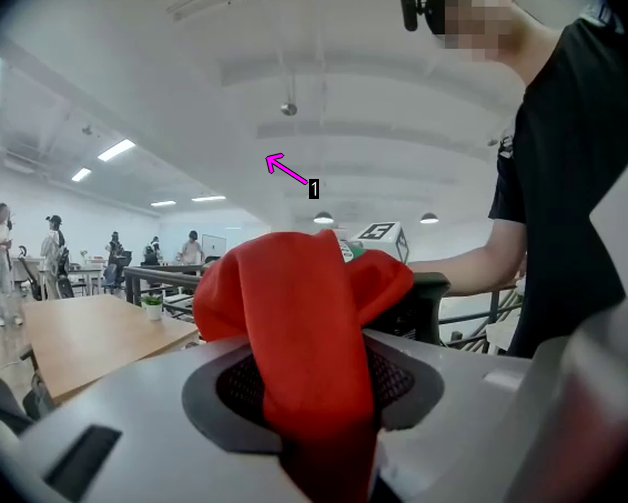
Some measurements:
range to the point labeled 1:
3.77 m
